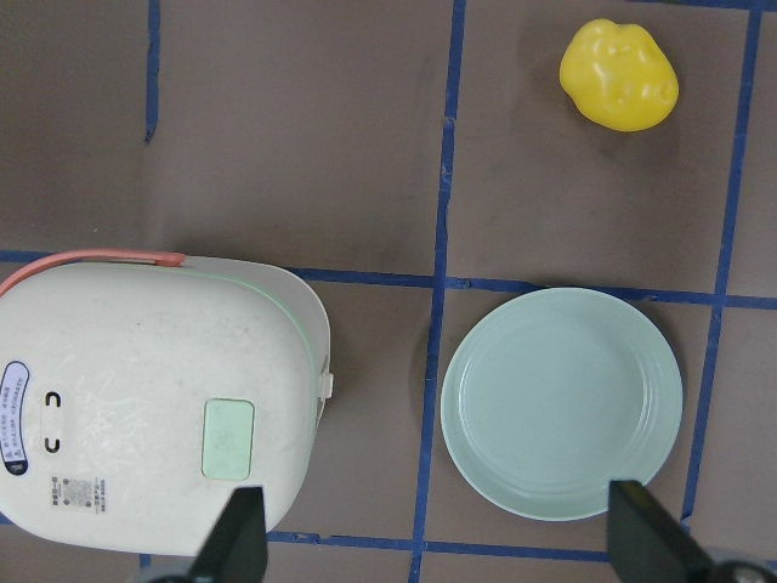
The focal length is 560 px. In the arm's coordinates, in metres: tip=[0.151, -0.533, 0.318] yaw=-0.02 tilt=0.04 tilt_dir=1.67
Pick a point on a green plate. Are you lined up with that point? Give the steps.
Green plate: pixel (562, 388)
Spot straight below the gripper: (408, 332)
Error right in the picture: about 0.132 m
Error up in the picture: about -0.049 m
Picture right, in the arm's axes = (cos(yaw), sin(yaw)) = (cos(-0.02), sin(-0.02)) = (1.000, -0.020)
Picture up, in the arm's axes = (-sin(yaw), cos(yaw)) = (0.020, 1.000)
Move = error right * picture right + error up * picture up = 0.132 * (1.000, -0.020) + (-0.049) * (0.020, 1.000) = (0.131, -0.052) m
Goal = tip + move = (0.151, -0.533) + (0.131, -0.052) = (0.282, -0.585) m
Length of the move = sqrt(0.131^2 + (-0.052)^2) = 0.141 m
Lined up (within 0.02 m)? 0.141 >= 0.02, so no
